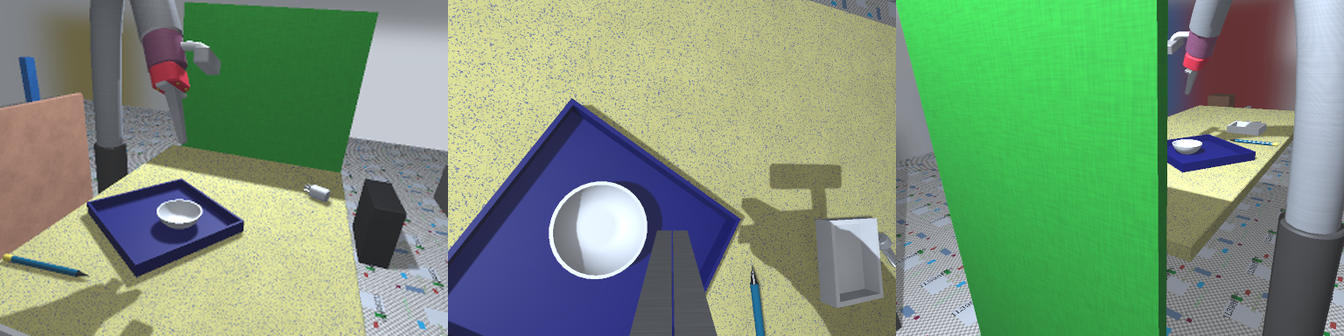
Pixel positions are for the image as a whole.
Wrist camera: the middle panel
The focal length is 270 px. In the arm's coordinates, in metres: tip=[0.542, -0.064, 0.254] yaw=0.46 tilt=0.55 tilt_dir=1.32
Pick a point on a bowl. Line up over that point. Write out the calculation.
Bowl: at (598, 230)
Going straight down, the gripper lands at: (610, 216)
Gap right in the image ≈ -0.012 m
Gap up in the image ≈ -0.013 m
Image right, in the arm's axes = (cos(yaw), sin(yaw)) = (cos(0.46), sin(0.46)) = (0.896, 0.444)
Image up, in the arm's axes = (-sin(yaw), cos(yaw)) = (-0.444, 0.896)
Move = gap right × image right + gap up × image up = -0.012 × (0.896, 0.444) + (-0.013) × (-0.444, 0.896) = (-0.005, -0.017) m
New position = tip + move = (0.542, -0.064) + (-0.005, -0.017) = (0.537, -0.081) m
Distance to move = √((-0.005)² + (-0.017)²) = 0.018 m
Lined up before the move (within 0.02 m)? 0.018 < 0.02, so yes
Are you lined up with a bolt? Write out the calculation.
Bolt: at (886, 249)
Going straight down, the gripper lands at: (610, 216)
Gap right in the image ≈ 0.393 m
Gap up in the image ≈ -0.060 m
Image right, in the arm's axes = (cos(yaw), sin(yaw)) = (cos(0.46), sin(0.46)) = (0.896, 0.444)
Image up, in the arm's axes = (-sin(yaw), cos(yaw)) = (-0.444, 0.896)
Move = gap right × image right + gap up × image up = 0.393 × (0.896, 0.444) + (-0.060) × (-0.444, 0.896) = (0.379, 0.121) m
New position = tip + move = (0.542, -0.064) + (0.379, 0.121) = (0.921, 0.057) m
Distance to move = √(0.379² + 0.121²) = 0.398 m
Lined up (within 0.02 m)? 0.398 ≥ 0.02, so no
